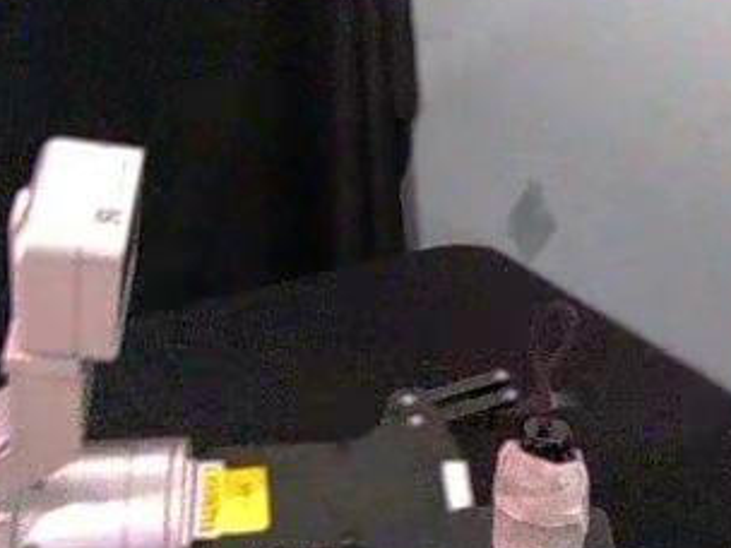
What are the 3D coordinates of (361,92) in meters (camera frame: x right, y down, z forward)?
(-0.002, -0.178, 0.928)

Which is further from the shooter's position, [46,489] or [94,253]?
[46,489]

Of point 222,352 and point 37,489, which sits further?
point 222,352

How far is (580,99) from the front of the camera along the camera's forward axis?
0.711 meters

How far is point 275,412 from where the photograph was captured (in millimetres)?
655

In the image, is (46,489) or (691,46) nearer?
(46,489)

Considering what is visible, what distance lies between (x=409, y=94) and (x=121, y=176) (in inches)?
28.57

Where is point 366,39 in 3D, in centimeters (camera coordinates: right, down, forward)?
(0.2, -22.6, 91.0)

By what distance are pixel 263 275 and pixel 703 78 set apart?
20.46 inches

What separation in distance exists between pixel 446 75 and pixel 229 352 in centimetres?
33.7

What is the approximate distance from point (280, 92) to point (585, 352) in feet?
1.349

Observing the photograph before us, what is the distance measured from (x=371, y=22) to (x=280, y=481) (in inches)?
25.34

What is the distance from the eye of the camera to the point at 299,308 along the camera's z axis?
793 millimetres

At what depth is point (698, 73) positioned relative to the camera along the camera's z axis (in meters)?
0.595

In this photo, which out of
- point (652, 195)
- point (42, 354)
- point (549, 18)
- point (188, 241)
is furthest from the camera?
point (188, 241)

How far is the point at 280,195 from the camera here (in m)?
0.960

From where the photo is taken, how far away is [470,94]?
0.853 m

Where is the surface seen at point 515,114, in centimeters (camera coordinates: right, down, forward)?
(12.9, -13.7, 79.7)

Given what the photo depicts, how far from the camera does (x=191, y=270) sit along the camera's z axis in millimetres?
941

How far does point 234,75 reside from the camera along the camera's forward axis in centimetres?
89.9

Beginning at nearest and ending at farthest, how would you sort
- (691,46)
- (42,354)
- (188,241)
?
(42,354)
(691,46)
(188,241)

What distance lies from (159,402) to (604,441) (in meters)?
0.304

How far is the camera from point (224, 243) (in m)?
0.948
